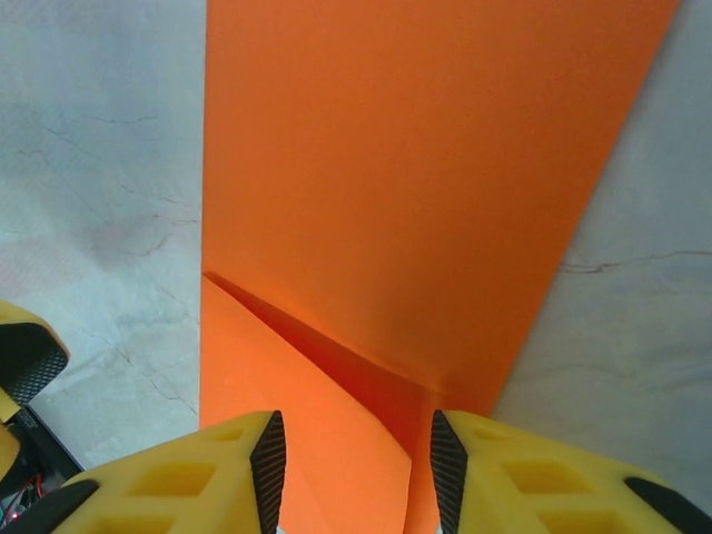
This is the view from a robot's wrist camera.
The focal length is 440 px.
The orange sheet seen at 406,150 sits 6 centimetres from the gripper's fingertips.
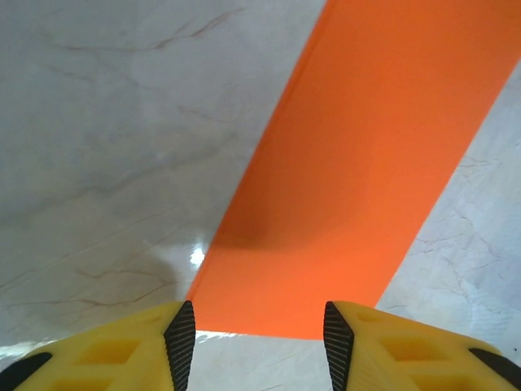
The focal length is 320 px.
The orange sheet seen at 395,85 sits 9 centimetres from the gripper's fingertips.
